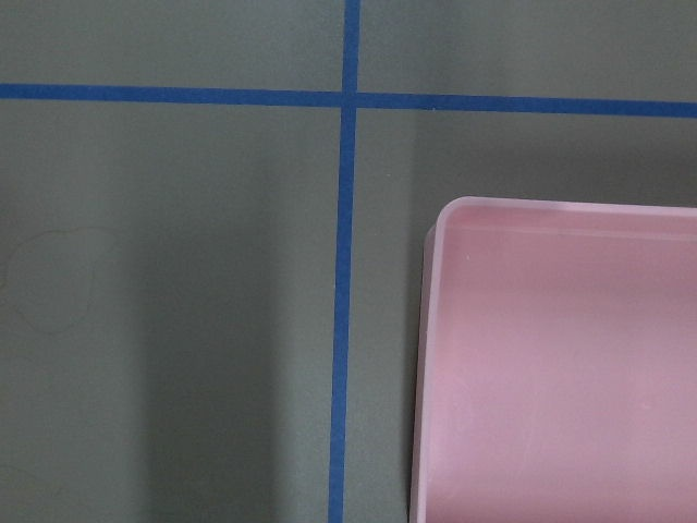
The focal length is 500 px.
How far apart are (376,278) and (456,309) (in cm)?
5.7

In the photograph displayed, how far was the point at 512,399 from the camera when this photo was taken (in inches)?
13.13

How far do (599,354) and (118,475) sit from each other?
0.333 metres

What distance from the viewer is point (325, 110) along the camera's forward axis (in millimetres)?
331

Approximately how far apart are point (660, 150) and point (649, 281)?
86 mm

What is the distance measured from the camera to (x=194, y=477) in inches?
13.45

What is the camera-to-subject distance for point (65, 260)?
1.106 feet

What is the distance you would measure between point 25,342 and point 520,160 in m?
0.353

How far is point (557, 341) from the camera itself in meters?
0.332

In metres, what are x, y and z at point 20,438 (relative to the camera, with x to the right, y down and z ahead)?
(-0.225, 0.122, 0.342)

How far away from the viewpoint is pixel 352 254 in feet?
1.098

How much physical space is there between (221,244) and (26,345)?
0.492 feet

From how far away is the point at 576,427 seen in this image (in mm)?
334

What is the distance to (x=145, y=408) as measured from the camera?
0.340 meters

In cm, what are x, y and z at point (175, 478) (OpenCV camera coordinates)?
(-11.8, 14.9, 34.2)

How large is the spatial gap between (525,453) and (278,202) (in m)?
0.234

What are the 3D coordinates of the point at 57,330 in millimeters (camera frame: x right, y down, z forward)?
(-197, 48, 339)

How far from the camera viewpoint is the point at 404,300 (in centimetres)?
33.5
